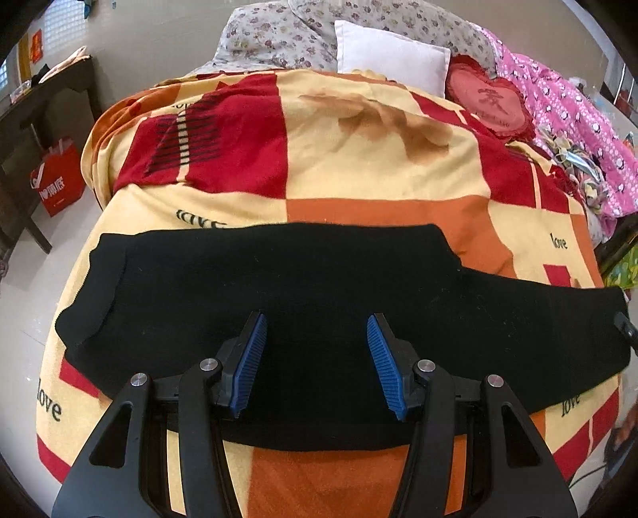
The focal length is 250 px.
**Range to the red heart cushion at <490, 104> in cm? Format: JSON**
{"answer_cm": 56.6}

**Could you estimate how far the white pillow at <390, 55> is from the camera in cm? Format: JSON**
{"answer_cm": 52.8}

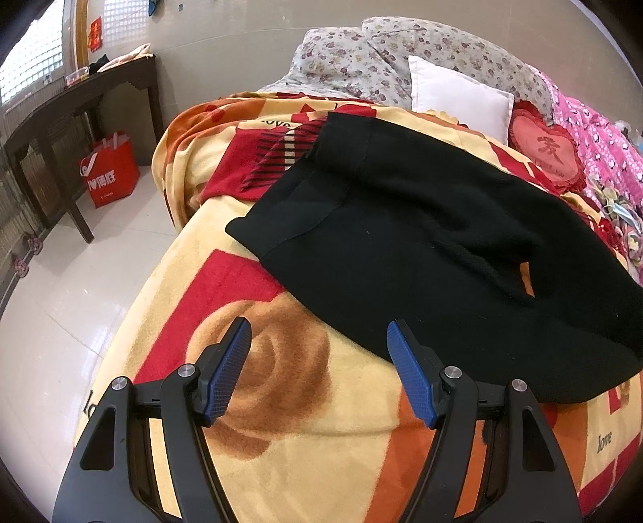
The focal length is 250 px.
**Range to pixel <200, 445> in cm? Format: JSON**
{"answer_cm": 4.5}

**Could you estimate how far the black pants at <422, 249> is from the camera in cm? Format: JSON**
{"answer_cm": 21.8}

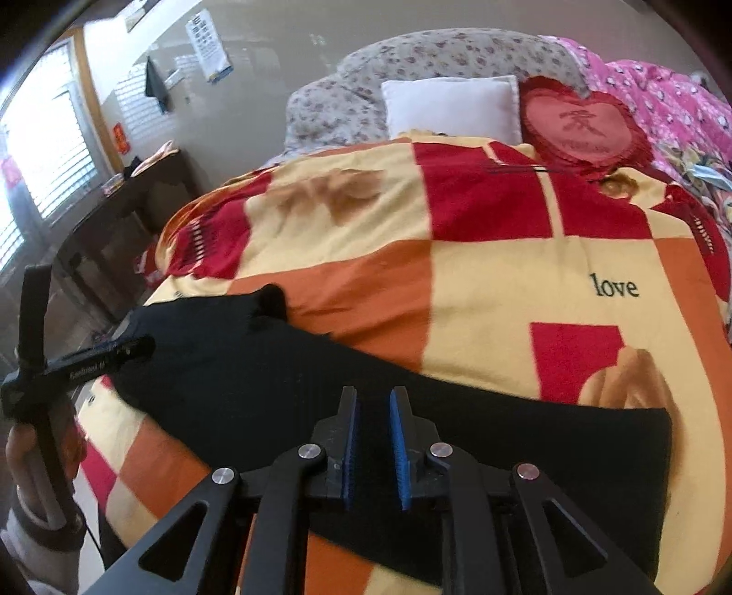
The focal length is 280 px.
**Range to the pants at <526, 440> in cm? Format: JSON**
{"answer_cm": 12.4}

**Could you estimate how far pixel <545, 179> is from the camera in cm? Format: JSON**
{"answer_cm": 22.4}

